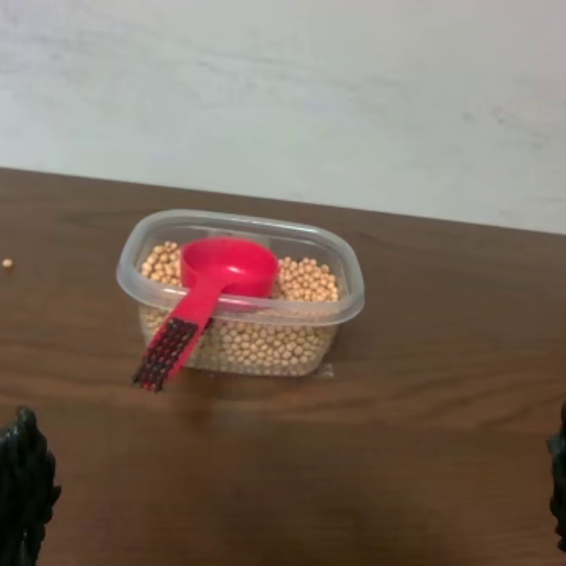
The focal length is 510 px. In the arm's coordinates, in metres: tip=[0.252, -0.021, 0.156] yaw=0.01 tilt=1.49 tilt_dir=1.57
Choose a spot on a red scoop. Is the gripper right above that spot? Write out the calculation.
Red scoop: at (228, 266)
Going straight down, the gripper lands: below the picture
Gap right in the picture ≈ -0.033 m
Gap up in the picture ≈ 0.247 m
Picture right, in the arm's axes = (cos(yaw), sin(yaw)) = (cos(0.01), sin(0.01)) = (1.000, 0.010)
Picture up, in the arm's axes = (-sin(yaw), cos(yaw)) = (-0.010, 1.000)
Move = gap right · picture right + gap up · picture up = -0.033 · (1.000, 0.010) + 0.247 · (-0.010, 1.000) = (-0.035, 0.247) m
New position = tip + move = (0.252, -0.021) + (-0.035, 0.247) = (0.217, 0.226) m
Distance to move = √((-0.035)² + 0.247²) = 0.249 m
Lined up (within 0.02 m)? 0.249 ≥ 0.02, so no
